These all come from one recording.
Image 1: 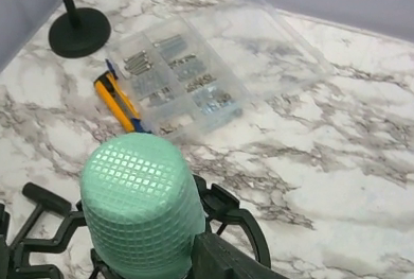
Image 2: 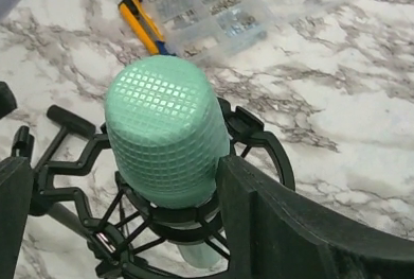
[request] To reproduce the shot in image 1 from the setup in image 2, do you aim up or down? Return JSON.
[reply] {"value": "up"}
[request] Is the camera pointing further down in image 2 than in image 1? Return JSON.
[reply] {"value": "yes"}
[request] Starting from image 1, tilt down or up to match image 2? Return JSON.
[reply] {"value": "down"}
